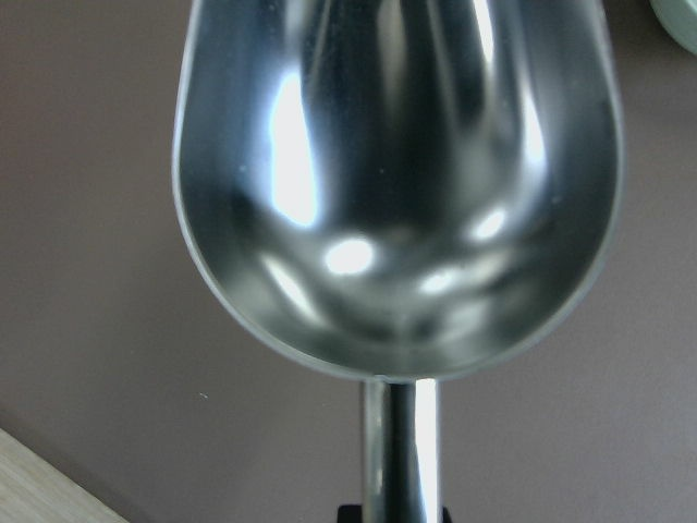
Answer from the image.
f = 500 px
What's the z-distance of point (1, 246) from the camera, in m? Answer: around 0.331 meters
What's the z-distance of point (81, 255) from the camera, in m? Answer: around 0.328 meters
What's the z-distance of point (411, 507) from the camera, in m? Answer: around 0.104 meters
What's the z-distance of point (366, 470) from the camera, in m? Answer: around 0.109 meters
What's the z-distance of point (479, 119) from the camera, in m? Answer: around 0.134 meters
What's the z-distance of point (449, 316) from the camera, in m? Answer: around 0.126 meters
